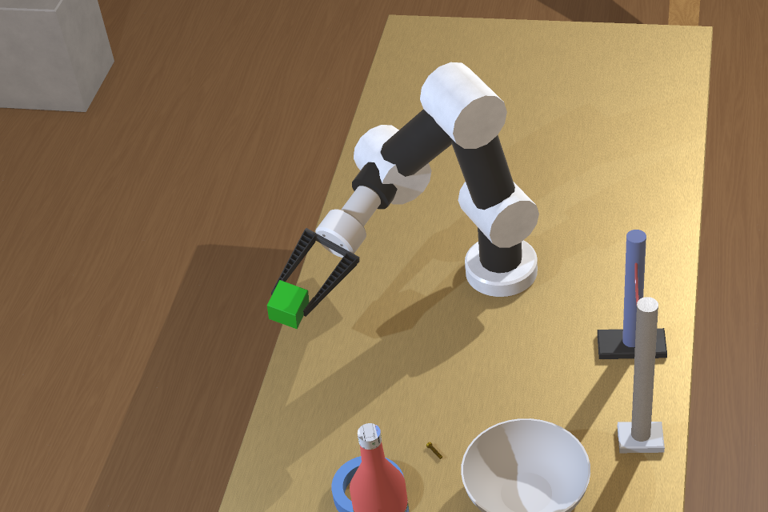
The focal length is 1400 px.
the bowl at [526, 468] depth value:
2.11 metres
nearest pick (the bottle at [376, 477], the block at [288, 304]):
the bottle
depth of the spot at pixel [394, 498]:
1.86 metres
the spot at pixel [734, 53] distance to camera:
3.83 metres
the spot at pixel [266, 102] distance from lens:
3.87 metres
